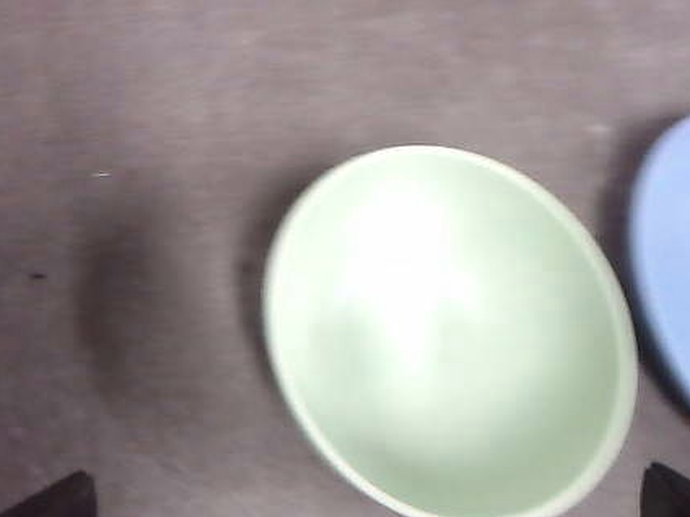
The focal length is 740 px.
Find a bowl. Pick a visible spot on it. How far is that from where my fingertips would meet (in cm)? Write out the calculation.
Where the fingertips would meet: pixel (377, 488), depth ≈ 12.3 cm
Bowl: pixel (448, 322), depth ≈ 31.0 cm
Ahead = object depth - fingertip depth = 31.0 - 12.3 = 18.7 cm
Right of the fingertips ≈ 3.1 cm
Down from the fingertips ≈ -2.5 cm
Total distance = √(ahead² + right² + down²) = √(18.7² + 3.1² + (-2.5)²) = 19.1 cm
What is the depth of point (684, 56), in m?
0.42
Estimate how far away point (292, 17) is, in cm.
34.0
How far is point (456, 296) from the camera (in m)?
0.31
